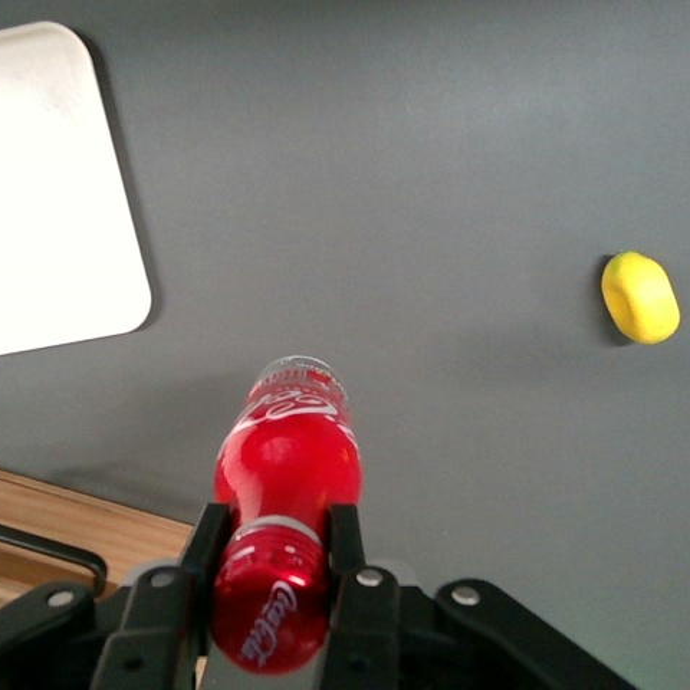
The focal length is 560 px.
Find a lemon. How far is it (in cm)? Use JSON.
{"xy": [640, 301], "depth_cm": 46.9}
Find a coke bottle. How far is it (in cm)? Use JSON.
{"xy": [289, 463], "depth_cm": 16.3}
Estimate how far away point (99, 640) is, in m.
0.083
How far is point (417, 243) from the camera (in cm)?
50.5
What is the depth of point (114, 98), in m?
0.473
